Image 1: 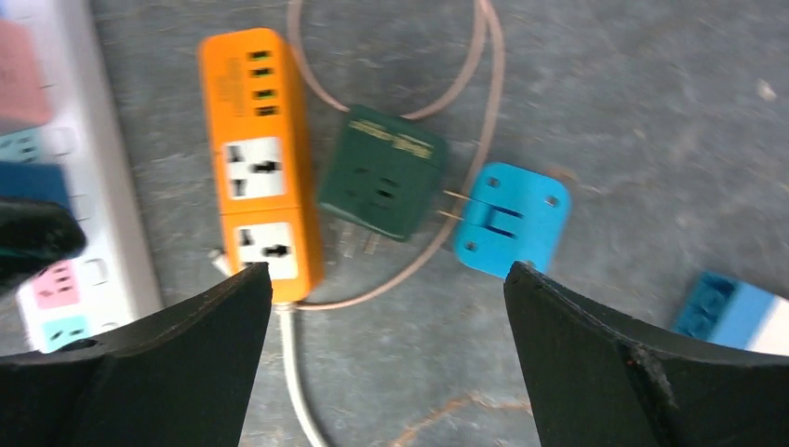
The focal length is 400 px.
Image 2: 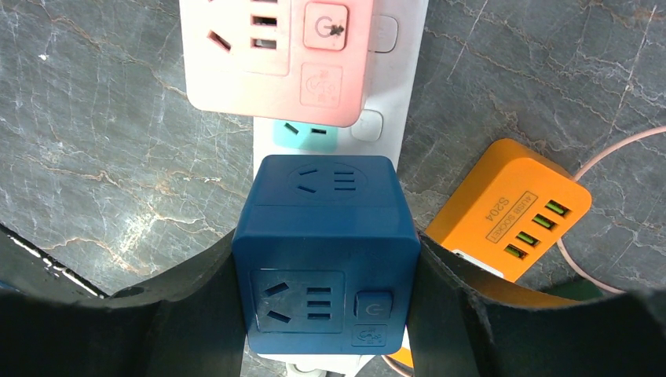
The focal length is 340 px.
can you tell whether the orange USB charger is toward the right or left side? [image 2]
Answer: Right.
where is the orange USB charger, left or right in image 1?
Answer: Left.
